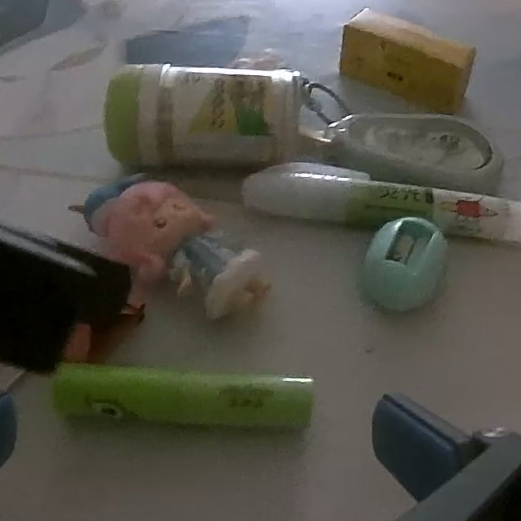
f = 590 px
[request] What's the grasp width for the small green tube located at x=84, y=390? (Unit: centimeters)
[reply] 1.5 cm.
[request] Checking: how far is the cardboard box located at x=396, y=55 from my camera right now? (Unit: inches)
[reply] 10.3 in.
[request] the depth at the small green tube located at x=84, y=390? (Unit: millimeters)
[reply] 161 mm.
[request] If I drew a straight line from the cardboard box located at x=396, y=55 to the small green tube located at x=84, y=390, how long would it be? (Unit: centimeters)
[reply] 21.2 cm.
